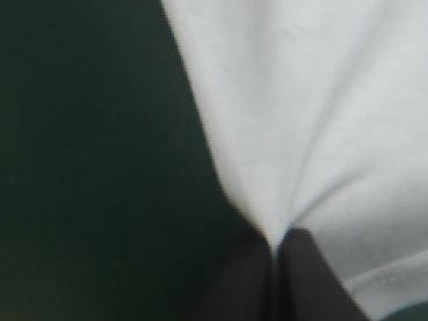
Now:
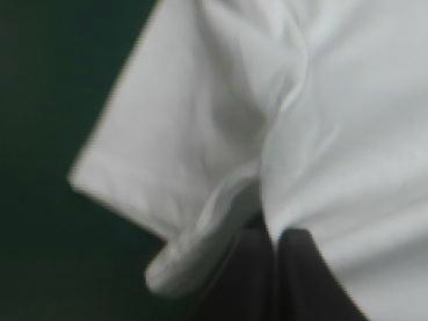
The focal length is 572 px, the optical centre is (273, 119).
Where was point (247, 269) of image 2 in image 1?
on the gripper
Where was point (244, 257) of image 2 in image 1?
on the gripper
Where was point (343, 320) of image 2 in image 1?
on the gripper
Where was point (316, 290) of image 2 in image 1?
on the gripper
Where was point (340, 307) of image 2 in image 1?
on the gripper
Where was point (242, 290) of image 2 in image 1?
on the gripper
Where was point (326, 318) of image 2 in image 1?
on the gripper
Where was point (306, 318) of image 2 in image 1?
on the gripper
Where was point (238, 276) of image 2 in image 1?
on the gripper
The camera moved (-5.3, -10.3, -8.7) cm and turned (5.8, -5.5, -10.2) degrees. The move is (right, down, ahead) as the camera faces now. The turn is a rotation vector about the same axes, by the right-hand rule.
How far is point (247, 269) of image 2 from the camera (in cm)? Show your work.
Same point in image 1: it moves with the camera, so can't triangulate
Depth by eye: about 9.7 cm
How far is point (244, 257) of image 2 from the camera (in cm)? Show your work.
Same point in image 1: it moves with the camera, so can't triangulate
Depth by eye: about 10.1 cm
